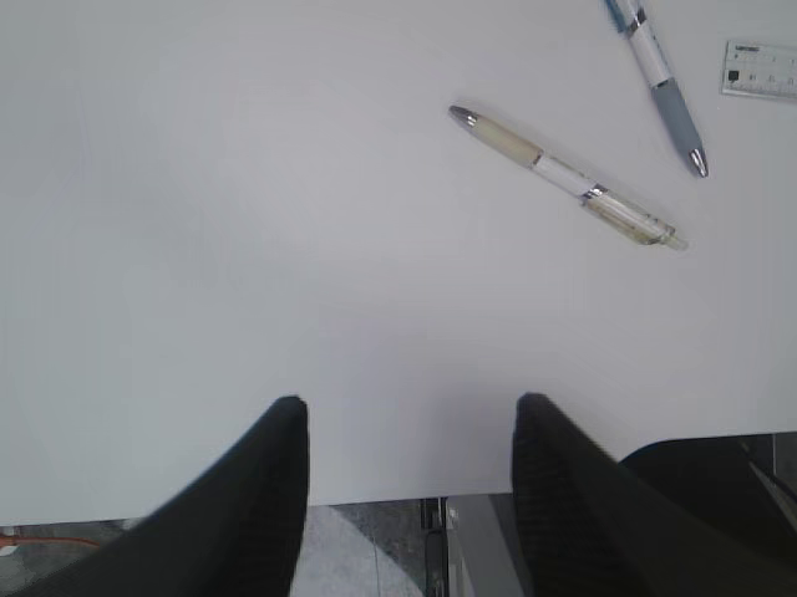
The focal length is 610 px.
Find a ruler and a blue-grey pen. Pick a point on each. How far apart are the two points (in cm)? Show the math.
Ruler: at (760, 69), depth ≈ 33.6 cm
Blue-grey pen: at (654, 74), depth ≈ 32.9 cm
Gap in the image plane ≈ 6.0 cm
Depth gap = 33.6 - 32.9 = 0.7 cm
Straight-line distance = √(gap in the image plane² + depth gap²) = √(6.0² + 0.7²) = 6.0 cm
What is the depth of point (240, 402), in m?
0.34
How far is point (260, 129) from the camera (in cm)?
33.5
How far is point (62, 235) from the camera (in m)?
0.34
